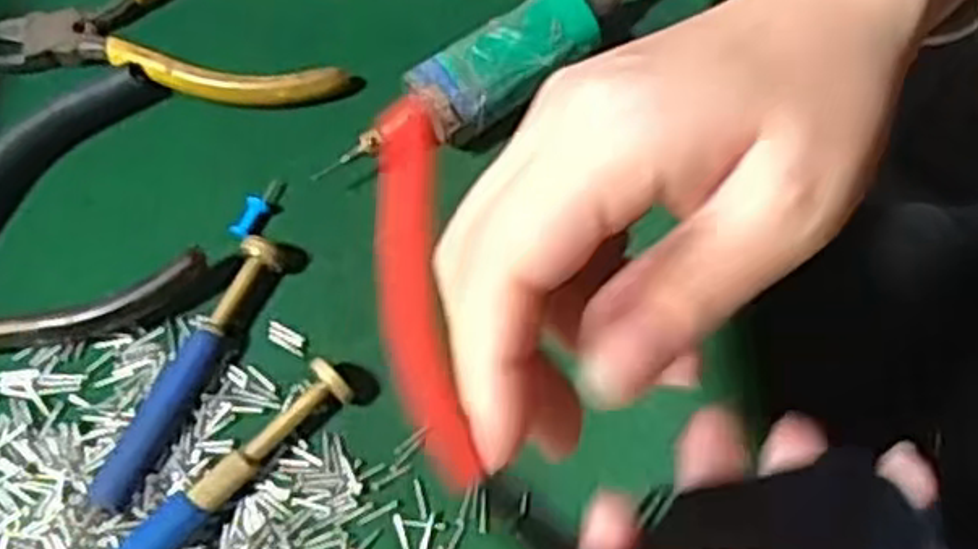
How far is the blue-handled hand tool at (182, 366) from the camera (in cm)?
30.2
